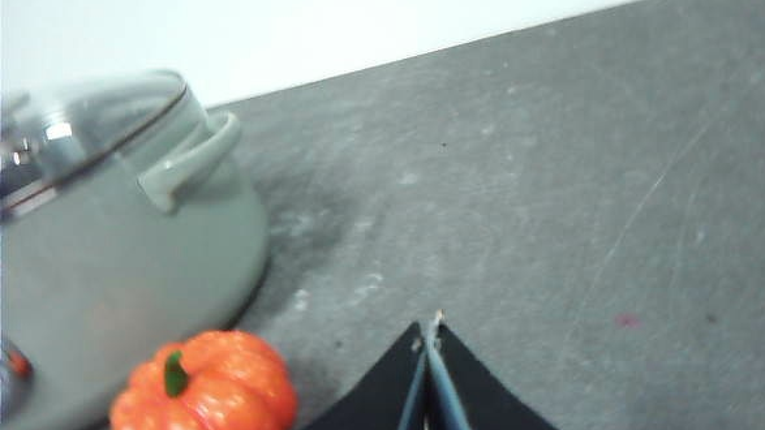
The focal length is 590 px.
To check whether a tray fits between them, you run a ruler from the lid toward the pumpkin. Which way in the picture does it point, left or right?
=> right
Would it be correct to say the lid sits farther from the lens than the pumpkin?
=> yes
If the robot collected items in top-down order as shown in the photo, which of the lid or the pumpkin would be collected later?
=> the pumpkin
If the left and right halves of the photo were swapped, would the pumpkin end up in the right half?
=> yes
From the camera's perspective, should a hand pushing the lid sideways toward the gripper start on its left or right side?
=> left
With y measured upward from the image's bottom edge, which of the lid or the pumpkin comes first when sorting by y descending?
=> the lid
